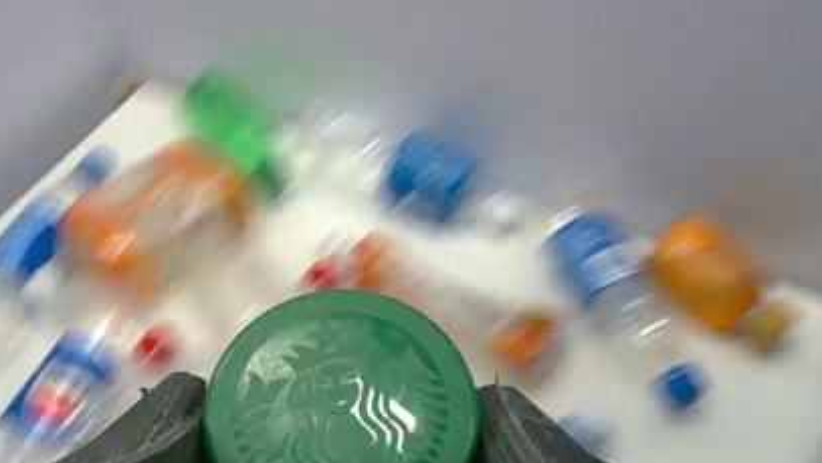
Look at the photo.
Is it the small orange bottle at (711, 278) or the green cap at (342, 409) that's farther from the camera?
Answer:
small orange bottle
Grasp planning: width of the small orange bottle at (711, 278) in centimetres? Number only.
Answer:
6.0
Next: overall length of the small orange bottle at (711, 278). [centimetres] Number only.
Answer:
11.9
